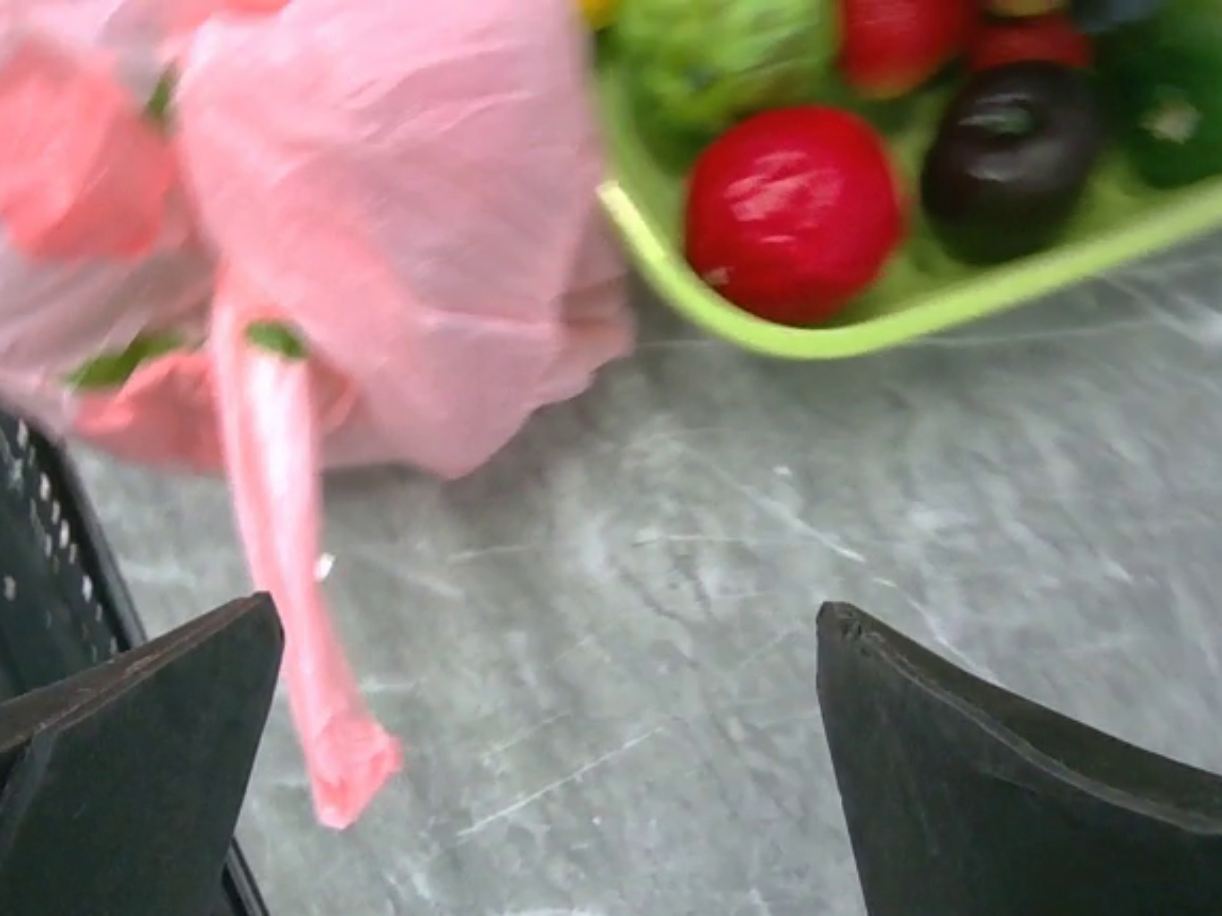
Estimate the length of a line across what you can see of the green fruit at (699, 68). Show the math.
True span: about 6.7 cm
Opposite edges: (628, 68), (829, 68)
Apparent span = 829 - 628 = 201 px
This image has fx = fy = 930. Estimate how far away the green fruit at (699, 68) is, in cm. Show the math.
Depth = focal length * true span / apparent span = 930 * 6.7 / 201 = 31.0 cm
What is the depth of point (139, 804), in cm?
10.4
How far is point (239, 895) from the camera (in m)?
0.353
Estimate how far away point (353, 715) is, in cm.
24.4
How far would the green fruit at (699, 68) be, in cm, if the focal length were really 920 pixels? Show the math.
Depth = focal length * true span / apparent span = 920 * 6.7 / 201 = 30.7 cm
